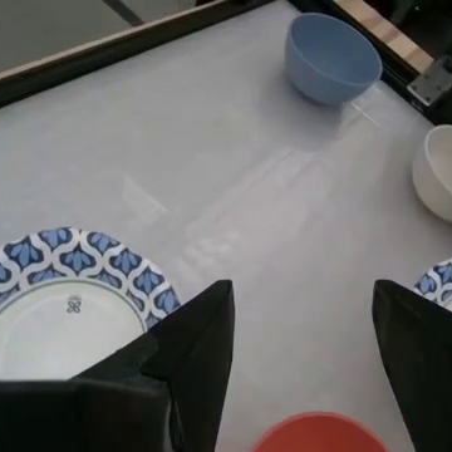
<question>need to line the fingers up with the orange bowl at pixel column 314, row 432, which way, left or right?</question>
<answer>Right.</answer>
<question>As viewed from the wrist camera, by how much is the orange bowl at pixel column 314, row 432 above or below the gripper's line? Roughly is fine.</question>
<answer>Down by 9 inches.</answer>
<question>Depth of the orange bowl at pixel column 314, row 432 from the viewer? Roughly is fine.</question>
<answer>13 inches.</answer>
